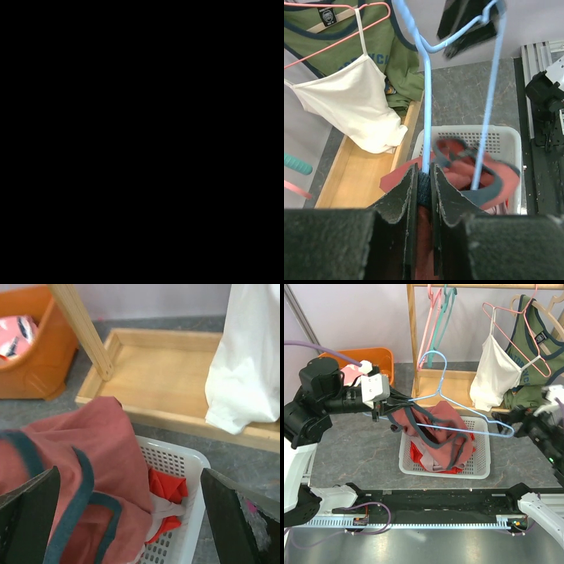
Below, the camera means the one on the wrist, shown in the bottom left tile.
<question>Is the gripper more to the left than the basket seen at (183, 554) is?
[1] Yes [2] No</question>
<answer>1</answer>
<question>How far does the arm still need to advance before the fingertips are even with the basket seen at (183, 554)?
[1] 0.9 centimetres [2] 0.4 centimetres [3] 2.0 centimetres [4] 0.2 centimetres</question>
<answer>3</answer>
